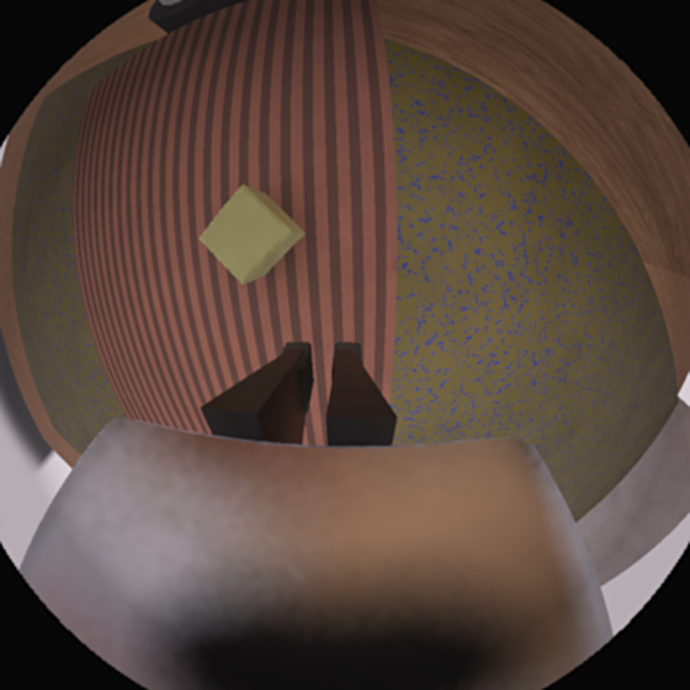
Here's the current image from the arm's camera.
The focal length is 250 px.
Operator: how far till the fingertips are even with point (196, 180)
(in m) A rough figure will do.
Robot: ~0.05 m.
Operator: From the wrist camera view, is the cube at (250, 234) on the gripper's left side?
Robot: Yep.
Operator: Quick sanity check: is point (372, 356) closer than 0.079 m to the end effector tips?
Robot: Yep.
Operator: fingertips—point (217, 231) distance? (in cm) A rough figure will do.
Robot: ~7 cm.
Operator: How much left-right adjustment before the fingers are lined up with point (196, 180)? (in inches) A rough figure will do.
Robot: 3 in to the left.
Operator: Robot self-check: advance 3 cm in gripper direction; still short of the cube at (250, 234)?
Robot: Nope.
